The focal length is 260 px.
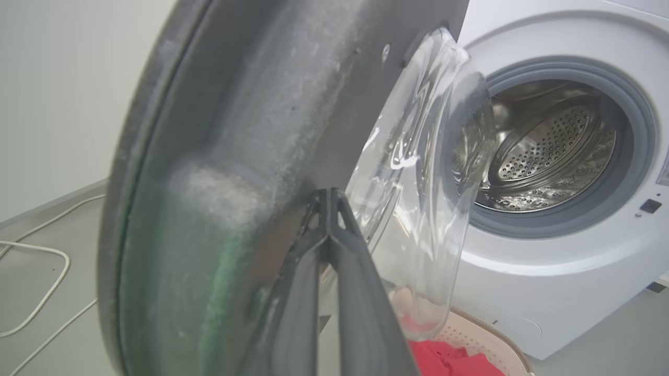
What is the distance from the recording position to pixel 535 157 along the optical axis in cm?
76.9

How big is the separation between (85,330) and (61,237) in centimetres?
31.2

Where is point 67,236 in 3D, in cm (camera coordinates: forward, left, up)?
(66.2, 71.6, -15.3)

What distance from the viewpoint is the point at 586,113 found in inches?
26.39

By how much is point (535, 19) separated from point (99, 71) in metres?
0.94

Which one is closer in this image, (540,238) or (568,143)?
(540,238)

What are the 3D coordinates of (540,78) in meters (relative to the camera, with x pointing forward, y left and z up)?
(0.395, -0.329, 0.162)

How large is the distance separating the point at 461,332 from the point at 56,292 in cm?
91.1

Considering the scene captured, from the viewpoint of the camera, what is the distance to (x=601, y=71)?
35.8 centimetres

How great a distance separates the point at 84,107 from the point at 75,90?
1.86 inches

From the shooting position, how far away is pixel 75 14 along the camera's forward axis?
1.786 feet

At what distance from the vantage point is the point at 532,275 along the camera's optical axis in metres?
0.52

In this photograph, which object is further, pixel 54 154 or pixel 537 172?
pixel 537 172

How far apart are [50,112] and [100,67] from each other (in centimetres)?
16.7

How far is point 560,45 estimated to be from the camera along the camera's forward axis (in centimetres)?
36.6

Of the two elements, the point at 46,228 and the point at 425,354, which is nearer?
the point at 425,354

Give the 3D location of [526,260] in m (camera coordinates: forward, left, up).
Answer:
(0.530, -0.408, -0.170)

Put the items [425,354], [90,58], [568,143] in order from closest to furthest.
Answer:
[425,354] < [90,58] < [568,143]

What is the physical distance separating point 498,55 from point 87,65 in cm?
90.3

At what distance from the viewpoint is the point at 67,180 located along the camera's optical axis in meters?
0.71

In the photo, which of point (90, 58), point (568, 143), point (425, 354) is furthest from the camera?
point (568, 143)

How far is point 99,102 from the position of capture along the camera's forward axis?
66.9 cm

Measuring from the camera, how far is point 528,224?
19.97 inches
